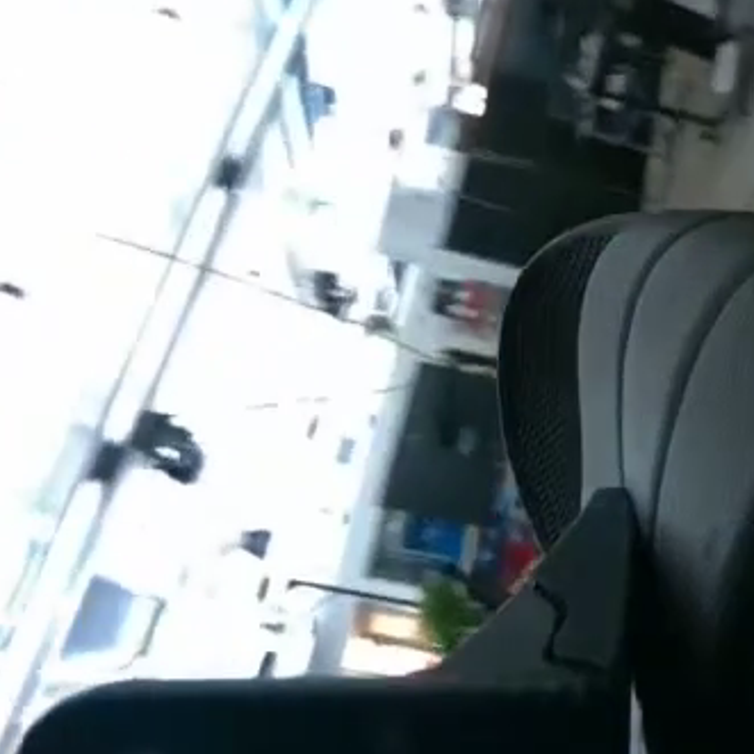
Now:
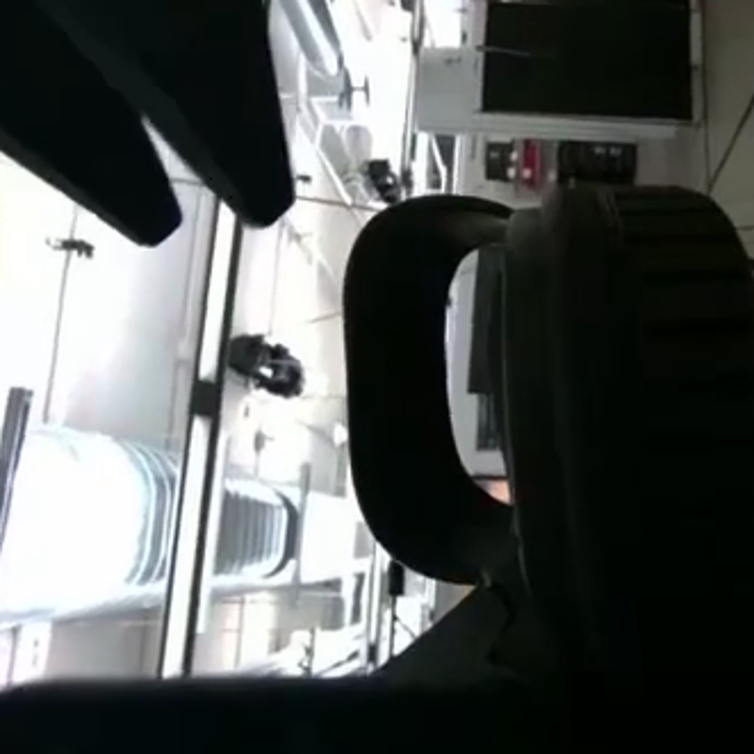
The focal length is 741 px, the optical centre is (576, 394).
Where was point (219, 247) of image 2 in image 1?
[163, 318]
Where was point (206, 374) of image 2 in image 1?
[112, 437]
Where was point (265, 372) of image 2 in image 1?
[168, 454]
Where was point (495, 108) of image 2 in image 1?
[454, 246]
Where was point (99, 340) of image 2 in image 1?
[3, 387]
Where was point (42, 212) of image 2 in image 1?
out of view
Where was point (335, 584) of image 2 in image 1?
hidden
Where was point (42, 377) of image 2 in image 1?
out of view
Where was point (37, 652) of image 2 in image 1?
out of view
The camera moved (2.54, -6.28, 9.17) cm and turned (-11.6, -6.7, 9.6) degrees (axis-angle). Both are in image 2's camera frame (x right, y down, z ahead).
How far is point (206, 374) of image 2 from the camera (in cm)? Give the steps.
Same point in image 1: (112, 437)
Lens distortion: small
With the camera's turn undone = (112, 437) rotated by (11.6, 6.7, -9.6) degrees = (226, 354)
Parallax in x = 226 - 206 = 20 px
Pixels from centre = 226 - 576 = -350 px
Depth = (focal length * move right - pixels from centre * move ahead) / parallax = (741 * 2.54 - (-350) * 9.17) / 20 = (1882.14 - (-3209.5)) / 20 = 5091.64 / 20 = 254.6 cm
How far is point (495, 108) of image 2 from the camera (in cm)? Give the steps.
Same point in image 1: (454, 246)
Lens distortion: small
With the camera's turn undone = (454, 246) rotated by (11.6, 6.7, -9.6) degrees = (500, 102)
Parallax in y = 102 - 108 = -6 px, too small to triangulate
Depth: about 530.3 cm
